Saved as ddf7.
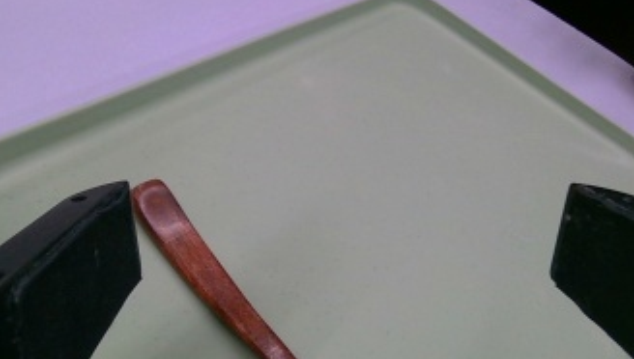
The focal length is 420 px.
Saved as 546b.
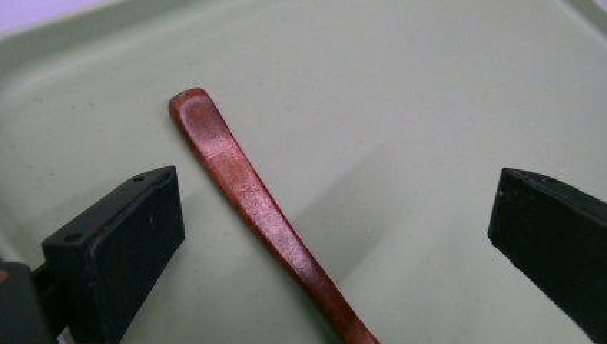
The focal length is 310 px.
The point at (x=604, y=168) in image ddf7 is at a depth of 30.9 cm.
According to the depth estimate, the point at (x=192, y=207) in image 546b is 10.6 cm from the camera.
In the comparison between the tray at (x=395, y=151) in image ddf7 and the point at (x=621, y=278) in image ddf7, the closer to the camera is the point at (x=621, y=278) in image ddf7.
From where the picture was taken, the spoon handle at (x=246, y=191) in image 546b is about 10.9 cm away.
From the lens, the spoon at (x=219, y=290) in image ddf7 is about 14.9 cm away.
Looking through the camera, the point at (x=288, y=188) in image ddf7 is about 19.7 cm away.
